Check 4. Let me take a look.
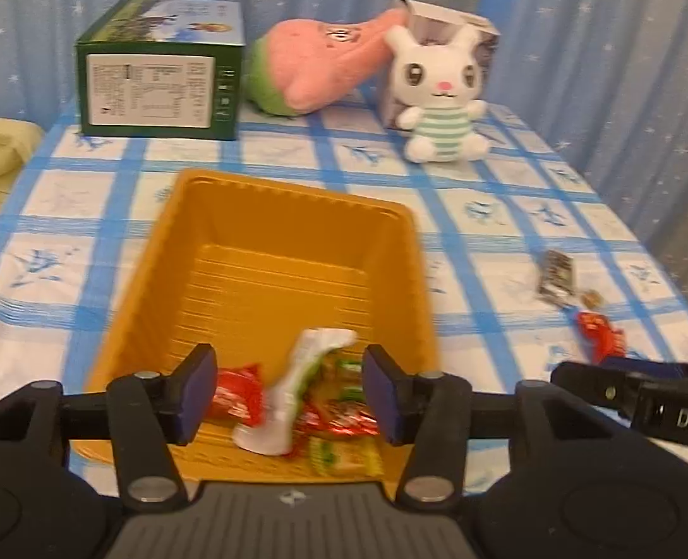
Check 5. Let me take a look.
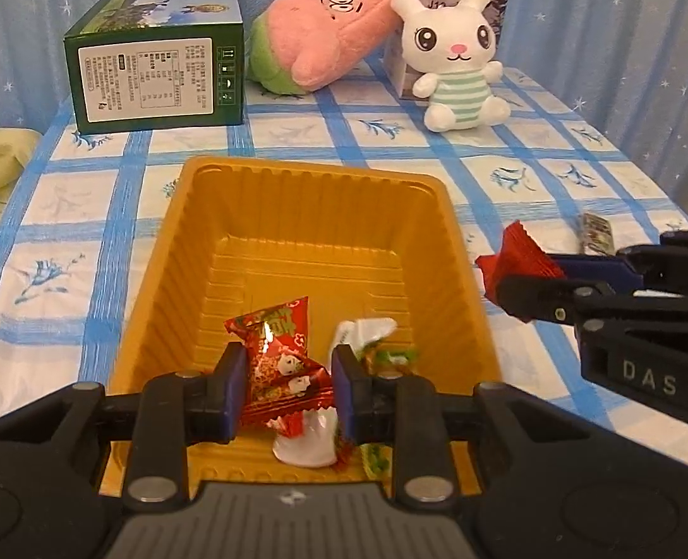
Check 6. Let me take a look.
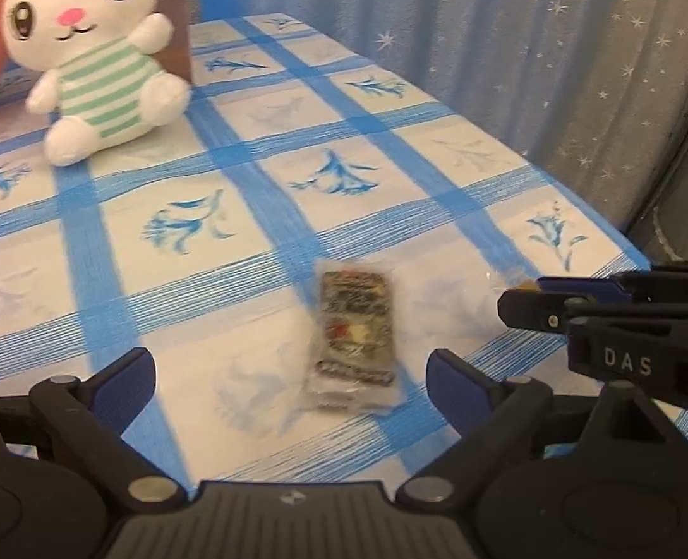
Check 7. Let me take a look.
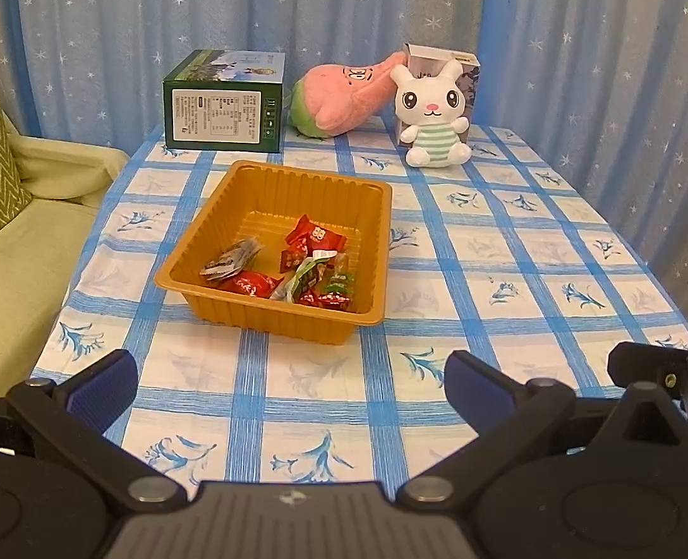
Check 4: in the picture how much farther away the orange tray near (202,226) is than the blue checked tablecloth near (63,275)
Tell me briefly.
5.5 cm, approximately.

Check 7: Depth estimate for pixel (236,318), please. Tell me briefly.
45.3 cm, roughly.

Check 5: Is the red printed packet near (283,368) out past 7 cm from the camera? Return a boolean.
True

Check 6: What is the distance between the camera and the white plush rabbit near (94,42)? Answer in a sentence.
That's 26.0 cm.

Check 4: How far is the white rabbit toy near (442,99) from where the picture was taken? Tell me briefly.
56.7 cm or so.

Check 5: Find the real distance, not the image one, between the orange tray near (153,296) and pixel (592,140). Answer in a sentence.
It's about 66.3 cm.

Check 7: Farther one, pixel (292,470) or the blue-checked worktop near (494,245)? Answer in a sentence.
The blue-checked worktop near (494,245) is the farther one.

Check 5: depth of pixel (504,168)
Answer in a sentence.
Pixel (504,168) sits about 53.2 cm away.

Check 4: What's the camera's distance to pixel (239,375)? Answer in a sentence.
It's roughly 30.6 cm from the lens.

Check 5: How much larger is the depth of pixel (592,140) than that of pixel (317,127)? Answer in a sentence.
My estimate is 9.0 cm.

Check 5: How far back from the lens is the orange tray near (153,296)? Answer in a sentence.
I'd say 26.3 cm.

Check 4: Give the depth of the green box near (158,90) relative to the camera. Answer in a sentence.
The depth is 49.3 cm.

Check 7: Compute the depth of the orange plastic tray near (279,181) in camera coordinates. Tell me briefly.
Approximately 61.9 cm.

